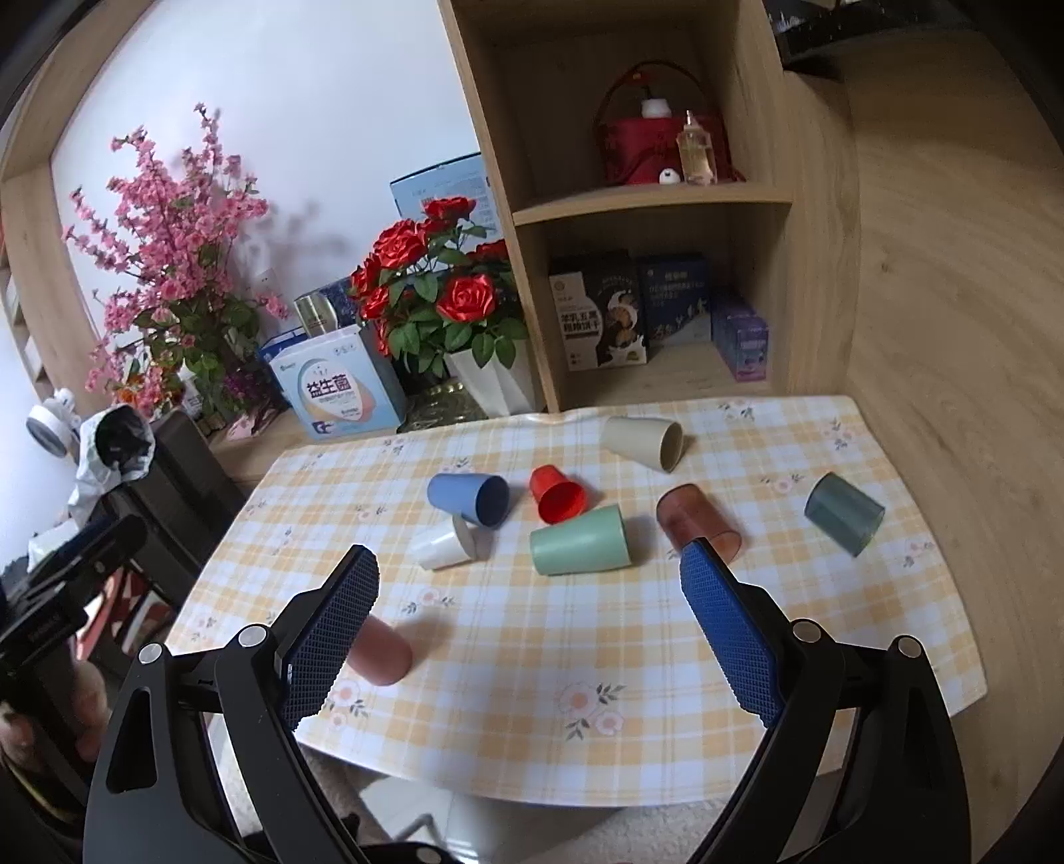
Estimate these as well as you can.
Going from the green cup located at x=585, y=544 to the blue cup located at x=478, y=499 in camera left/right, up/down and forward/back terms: 12.4 centimetres left, 3.3 centimetres up and 11.0 centimetres forward.
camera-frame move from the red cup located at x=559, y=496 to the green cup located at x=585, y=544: 1.9 centimetres right, 3.8 centimetres down and 10.0 centimetres back
